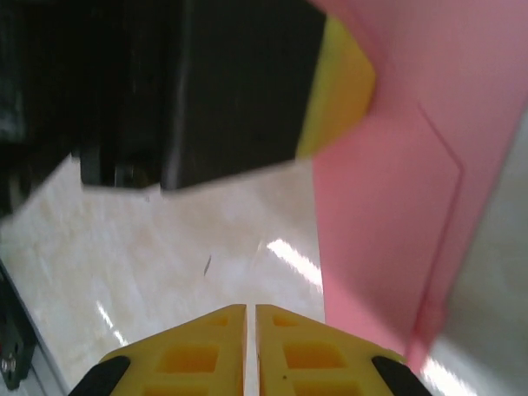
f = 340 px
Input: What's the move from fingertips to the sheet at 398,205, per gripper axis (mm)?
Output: right 47 millimetres, up 21 millimetres, forward 27 millimetres
